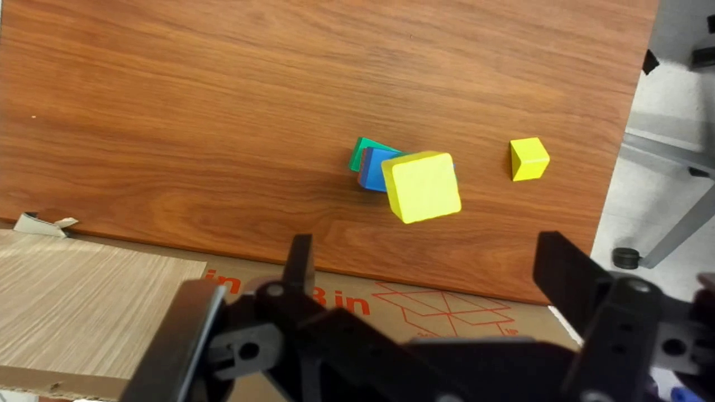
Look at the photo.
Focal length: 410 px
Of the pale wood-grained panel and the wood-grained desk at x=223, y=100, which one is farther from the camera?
wood-grained desk
